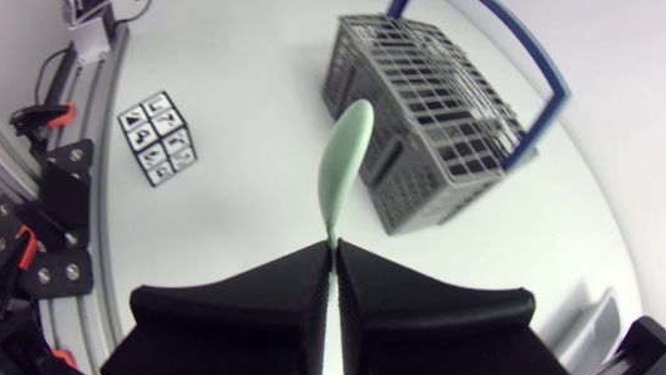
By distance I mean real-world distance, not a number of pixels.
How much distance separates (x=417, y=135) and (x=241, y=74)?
0.882 feet

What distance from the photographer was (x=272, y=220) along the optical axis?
0.274 metres

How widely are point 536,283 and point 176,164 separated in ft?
1.520

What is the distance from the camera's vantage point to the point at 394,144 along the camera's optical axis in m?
0.245

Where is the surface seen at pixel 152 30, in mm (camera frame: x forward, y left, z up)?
(374, 319, 270)

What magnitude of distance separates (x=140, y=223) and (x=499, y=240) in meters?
0.415

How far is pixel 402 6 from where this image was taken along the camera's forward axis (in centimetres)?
27.3

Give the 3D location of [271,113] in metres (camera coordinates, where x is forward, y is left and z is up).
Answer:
(0.337, 0.076, 0.090)

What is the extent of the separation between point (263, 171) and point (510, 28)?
0.885 ft

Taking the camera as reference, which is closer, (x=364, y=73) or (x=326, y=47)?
(x=364, y=73)

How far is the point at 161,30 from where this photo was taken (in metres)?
0.378

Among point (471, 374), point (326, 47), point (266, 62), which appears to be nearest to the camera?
point (471, 374)

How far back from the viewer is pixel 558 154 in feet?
1.515

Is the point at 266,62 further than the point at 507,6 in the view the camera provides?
No

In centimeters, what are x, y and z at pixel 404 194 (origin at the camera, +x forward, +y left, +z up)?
(25.0, -6.4, -0.6)

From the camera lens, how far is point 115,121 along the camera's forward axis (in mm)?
280

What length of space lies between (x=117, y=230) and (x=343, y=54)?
30.4 cm

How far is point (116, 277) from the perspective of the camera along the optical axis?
0.674ft

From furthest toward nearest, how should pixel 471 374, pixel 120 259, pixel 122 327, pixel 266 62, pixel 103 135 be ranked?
pixel 266 62
pixel 103 135
pixel 120 259
pixel 122 327
pixel 471 374

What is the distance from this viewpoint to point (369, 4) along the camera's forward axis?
1.850 feet

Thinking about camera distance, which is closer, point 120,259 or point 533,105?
point 120,259

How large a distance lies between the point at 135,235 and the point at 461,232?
35.6cm

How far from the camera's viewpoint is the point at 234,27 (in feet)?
1.355
